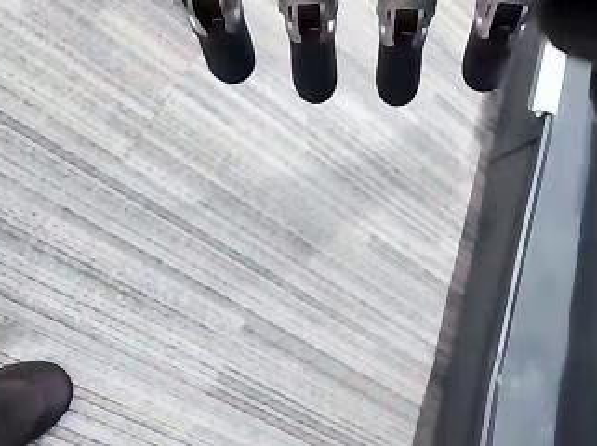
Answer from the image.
Q: distance between the spot at pixel x=367, y=305 and the spot at pixel x=13, y=88?
Options: 0.205m | 0.433m
Answer: 0.433m
What's the depth to the spot at pixel x=13, y=88?
Options: 0.583m | 1.106m | 2.099m
Answer: 0.583m
Give me the range from the camera to the spot at pixel x=69, y=62.
Options: 0.616m | 1.256m
Answer: 0.616m
